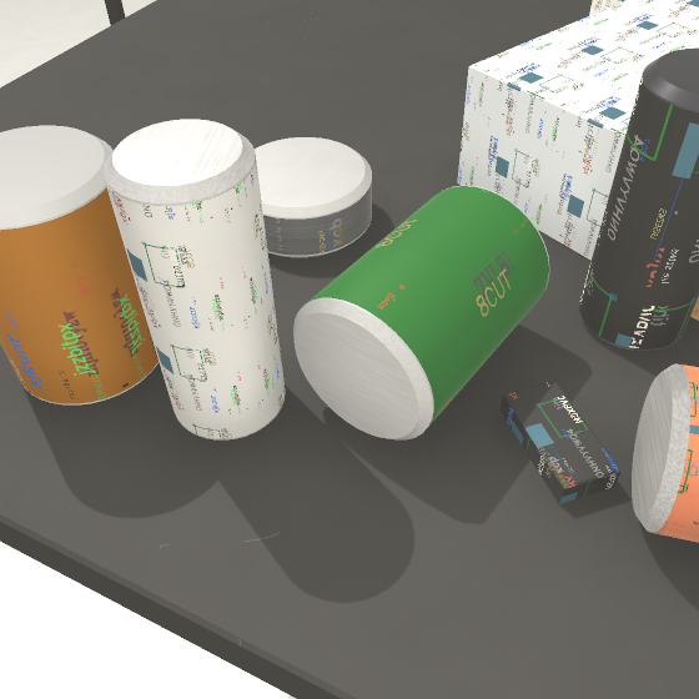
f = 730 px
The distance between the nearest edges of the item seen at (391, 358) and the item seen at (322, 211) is 48mm.
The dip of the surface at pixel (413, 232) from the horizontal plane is 19°.
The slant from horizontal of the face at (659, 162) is 90°.
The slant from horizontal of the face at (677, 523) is 87°.
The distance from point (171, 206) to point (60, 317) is 98mm.
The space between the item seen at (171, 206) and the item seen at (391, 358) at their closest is 7mm.
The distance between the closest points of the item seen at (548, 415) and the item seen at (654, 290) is 47mm.
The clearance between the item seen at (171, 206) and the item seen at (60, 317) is 17mm.
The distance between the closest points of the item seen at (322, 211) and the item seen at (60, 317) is 75mm.
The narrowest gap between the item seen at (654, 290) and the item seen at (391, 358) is 25mm.
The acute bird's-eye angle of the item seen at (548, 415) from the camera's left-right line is 72°.
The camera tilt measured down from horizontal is 45°.
